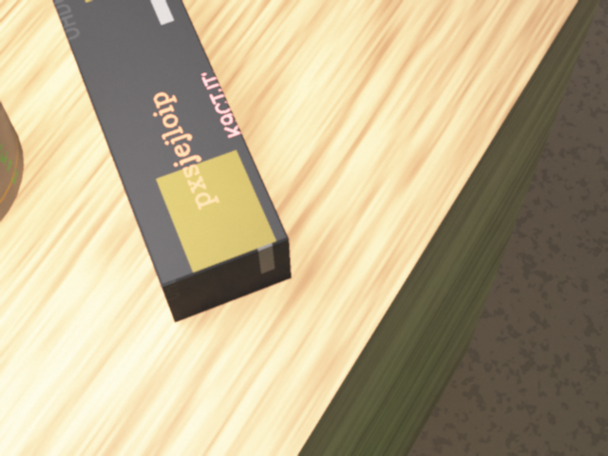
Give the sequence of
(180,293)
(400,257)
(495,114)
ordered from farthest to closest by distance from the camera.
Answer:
(495,114), (400,257), (180,293)

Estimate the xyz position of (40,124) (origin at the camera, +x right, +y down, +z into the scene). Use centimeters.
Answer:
(-11.7, -4.6, 47.0)

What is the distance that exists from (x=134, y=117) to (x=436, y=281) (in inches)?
7.57

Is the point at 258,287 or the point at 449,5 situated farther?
the point at 449,5

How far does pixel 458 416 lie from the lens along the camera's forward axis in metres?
1.087

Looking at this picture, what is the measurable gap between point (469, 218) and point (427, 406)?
1.548ft

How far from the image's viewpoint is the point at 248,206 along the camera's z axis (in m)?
0.406

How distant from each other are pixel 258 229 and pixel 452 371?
0.696 metres

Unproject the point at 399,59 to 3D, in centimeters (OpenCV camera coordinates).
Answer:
(4.4, -7.7, 48.2)

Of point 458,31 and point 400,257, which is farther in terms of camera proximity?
point 458,31

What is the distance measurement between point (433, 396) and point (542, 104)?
46.0 centimetres

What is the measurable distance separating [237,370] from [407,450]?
0.638m

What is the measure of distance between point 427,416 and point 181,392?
676 mm

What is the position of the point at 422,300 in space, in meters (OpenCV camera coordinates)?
(0.059, 0.036, 0.524)

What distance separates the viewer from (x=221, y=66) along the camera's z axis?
48.2cm

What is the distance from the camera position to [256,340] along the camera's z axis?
424mm

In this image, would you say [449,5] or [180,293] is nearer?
[180,293]

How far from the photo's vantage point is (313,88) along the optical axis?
1.561 feet

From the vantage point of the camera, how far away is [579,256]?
45.80 inches

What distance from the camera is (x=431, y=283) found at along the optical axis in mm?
525

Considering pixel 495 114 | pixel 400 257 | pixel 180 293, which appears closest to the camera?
pixel 180 293

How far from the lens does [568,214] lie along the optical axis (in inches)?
46.68

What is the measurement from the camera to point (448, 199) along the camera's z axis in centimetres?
45.0
